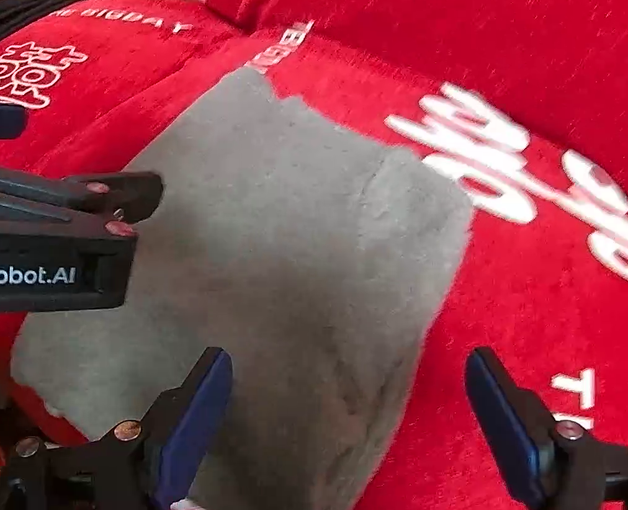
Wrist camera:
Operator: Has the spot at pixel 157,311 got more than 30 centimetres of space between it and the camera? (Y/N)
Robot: N
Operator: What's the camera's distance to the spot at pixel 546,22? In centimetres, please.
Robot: 32.2 centimetres
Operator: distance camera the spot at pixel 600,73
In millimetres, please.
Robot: 325 millimetres
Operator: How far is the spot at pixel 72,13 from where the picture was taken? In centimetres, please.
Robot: 42.8 centimetres
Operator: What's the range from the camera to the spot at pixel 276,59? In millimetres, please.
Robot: 418 millimetres
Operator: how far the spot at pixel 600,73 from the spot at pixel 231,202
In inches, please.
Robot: 17.5 inches
